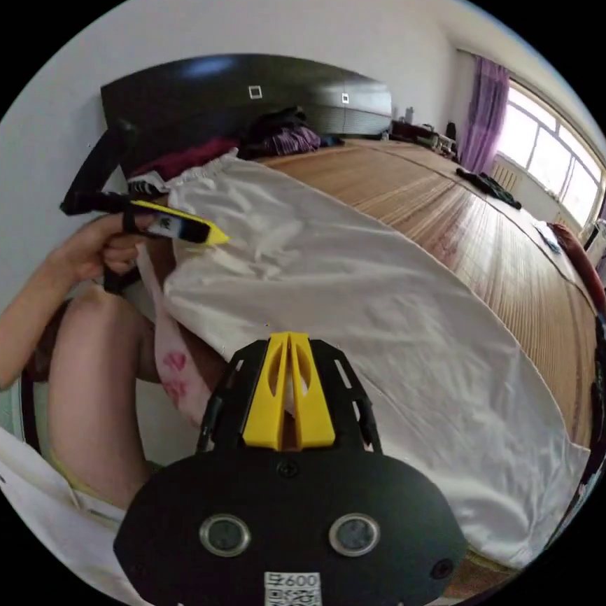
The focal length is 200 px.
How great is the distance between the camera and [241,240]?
352 mm

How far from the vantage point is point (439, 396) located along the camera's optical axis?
20.1cm

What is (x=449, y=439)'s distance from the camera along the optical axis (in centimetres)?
16.9

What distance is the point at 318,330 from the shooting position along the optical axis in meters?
0.252

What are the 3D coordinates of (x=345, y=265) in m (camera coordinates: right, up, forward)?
(0.068, 0.060, 0.313)

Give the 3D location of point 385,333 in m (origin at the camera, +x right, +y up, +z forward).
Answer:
(0.109, -0.039, 0.250)

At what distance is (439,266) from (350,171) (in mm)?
568

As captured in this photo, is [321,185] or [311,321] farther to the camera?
[321,185]

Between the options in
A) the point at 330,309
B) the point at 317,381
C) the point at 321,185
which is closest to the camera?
the point at 317,381

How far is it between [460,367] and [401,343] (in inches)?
3.90

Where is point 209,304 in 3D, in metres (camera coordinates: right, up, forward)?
(-0.133, -0.001, 0.267)

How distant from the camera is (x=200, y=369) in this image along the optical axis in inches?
9.35

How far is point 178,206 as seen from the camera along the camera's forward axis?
42.6cm

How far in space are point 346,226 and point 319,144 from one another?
2.882ft

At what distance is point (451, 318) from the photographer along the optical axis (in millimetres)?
260

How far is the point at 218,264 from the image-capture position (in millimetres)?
312

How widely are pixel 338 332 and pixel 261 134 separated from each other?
110.3cm

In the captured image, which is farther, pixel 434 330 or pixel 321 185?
pixel 321 185

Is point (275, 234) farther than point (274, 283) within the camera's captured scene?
Yes

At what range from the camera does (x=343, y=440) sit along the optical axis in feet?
0.182

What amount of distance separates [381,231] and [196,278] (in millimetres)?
331

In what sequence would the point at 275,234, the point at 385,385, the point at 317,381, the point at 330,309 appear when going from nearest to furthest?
the point at 317,381
the point at 385,385
the point at 330,309
the point at 275,234

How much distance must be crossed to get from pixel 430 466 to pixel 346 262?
0.307m
